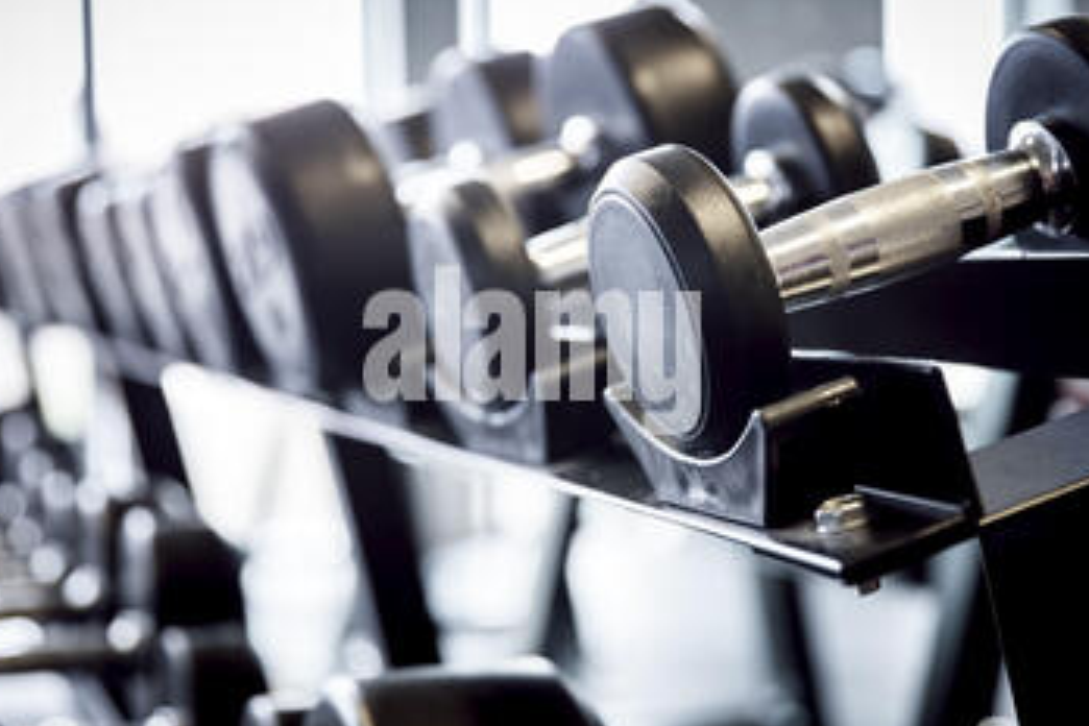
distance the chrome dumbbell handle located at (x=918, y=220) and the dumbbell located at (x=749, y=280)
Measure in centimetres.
9.2
